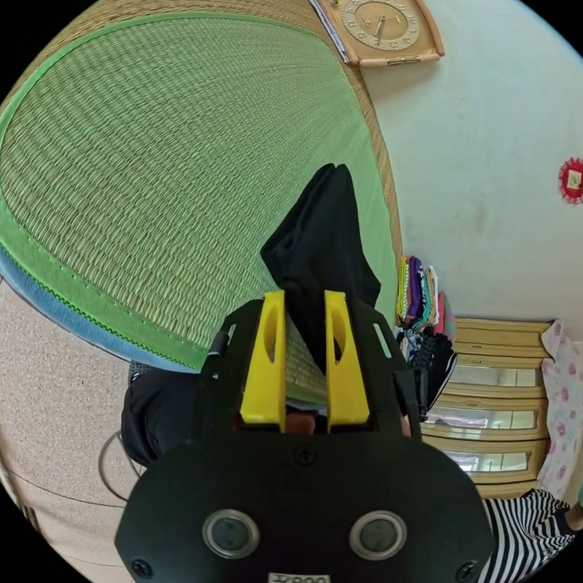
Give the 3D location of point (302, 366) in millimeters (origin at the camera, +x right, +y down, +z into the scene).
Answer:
(14, 98, 258)

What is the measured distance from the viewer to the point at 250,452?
0.047 meters

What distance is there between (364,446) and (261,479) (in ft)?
0.097

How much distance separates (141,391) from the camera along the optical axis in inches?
7.58

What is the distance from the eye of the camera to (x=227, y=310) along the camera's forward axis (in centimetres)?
17.6

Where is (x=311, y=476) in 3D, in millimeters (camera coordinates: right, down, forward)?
(4, 48, 40)

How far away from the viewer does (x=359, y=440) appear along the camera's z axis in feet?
0.156

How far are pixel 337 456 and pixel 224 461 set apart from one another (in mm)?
32

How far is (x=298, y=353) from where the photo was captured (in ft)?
0.820

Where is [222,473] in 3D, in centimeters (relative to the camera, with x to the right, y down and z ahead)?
(-2.0, 4.9, 4.1)

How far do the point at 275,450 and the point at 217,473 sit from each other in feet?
0.059

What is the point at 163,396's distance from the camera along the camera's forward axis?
0.185 m

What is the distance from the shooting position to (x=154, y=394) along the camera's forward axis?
0.186 metres

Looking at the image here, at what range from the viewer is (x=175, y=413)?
0.567 feet

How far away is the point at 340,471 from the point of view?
0.041 metres
